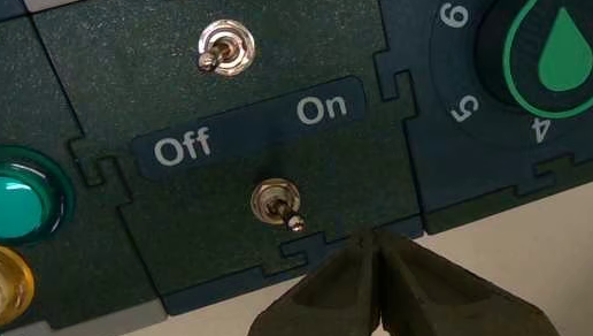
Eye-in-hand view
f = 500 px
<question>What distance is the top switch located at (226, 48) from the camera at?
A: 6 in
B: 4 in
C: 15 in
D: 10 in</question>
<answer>A</answer>
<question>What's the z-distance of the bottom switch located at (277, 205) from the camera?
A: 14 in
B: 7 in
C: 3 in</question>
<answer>B</answer>
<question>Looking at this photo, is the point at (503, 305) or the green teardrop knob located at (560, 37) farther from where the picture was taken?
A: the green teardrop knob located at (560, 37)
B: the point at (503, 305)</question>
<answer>A</answer>
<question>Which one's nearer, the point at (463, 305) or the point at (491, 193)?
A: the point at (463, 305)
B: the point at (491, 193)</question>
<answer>A</answer>
